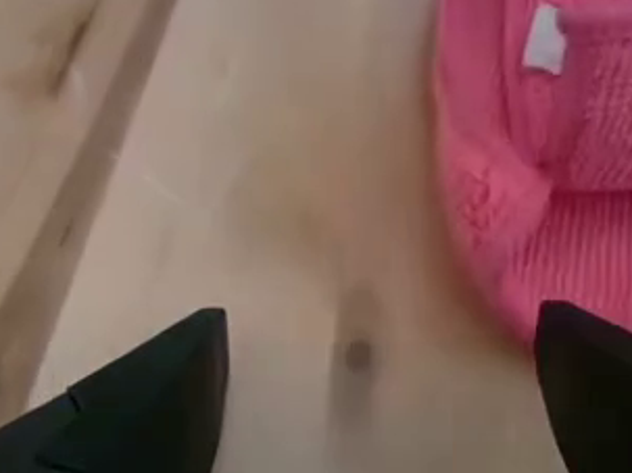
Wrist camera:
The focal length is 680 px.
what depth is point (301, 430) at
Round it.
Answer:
11 cm.
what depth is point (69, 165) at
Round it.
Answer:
13 cm.
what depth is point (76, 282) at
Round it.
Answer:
12 cm.
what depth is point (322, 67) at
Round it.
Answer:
15 cm.
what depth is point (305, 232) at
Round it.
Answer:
13 cm.
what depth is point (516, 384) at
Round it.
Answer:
11 cm.
